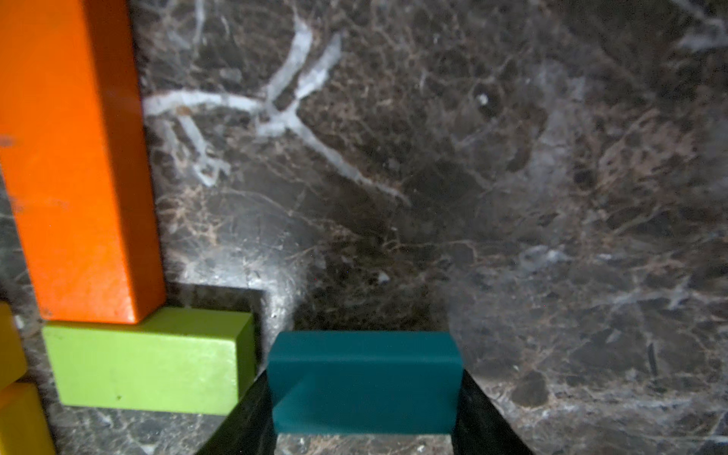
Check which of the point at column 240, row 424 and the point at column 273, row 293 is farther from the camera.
Comparing the point at column 240, row 424 with the point at column 273, row 293, the object at greater depth is the point at column 273, row 293.
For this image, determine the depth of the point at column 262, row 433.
Measured from the camera, the point at column 262, row 433 is 78 mm away.
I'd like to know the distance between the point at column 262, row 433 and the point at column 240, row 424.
Between the point at column 262, row 433 and the point at column 240, row 424, the distance is 15 mm.
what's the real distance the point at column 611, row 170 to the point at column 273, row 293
A string stretched from the point at column 611, row 170 to the point at column 273, row 293 would measure 122 mm.
